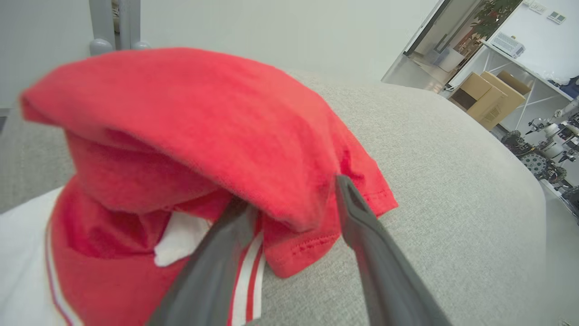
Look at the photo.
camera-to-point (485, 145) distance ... 22.0 inches.
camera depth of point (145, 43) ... 18.1 inches.
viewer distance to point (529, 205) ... 16.7 inches.
